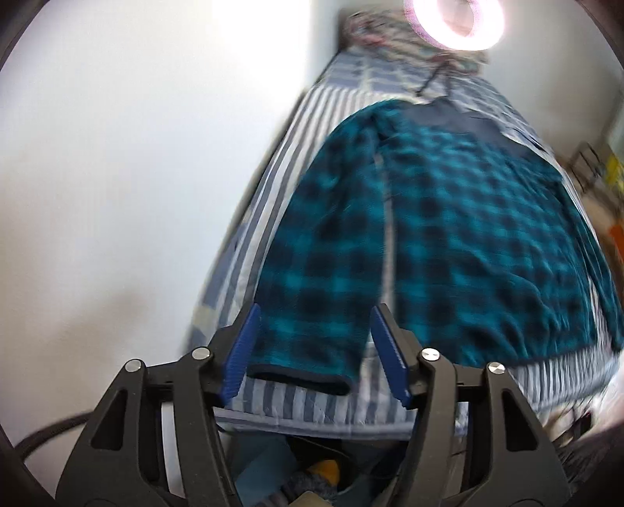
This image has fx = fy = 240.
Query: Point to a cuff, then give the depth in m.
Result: (300, 376), 0.220 metres
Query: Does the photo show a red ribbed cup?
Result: No.
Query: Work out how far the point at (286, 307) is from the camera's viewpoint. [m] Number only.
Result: 0.267
